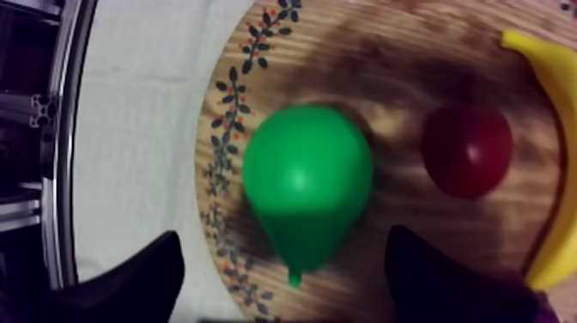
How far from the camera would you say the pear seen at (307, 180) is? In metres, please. 0.135
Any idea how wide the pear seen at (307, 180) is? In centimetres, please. 5.8
